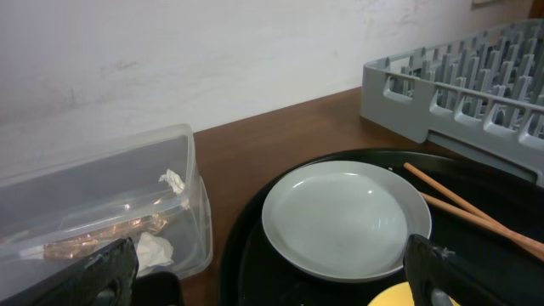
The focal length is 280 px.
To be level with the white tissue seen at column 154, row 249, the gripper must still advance 13.5 cm.
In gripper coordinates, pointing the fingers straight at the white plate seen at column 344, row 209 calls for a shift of 9.0 cm to the right and 14.2 cm down.
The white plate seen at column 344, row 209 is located 26.9 cm from the end effector's fingertips.
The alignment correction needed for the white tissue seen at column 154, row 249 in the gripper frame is 11.9 cm to the left and 13.6 cm down.
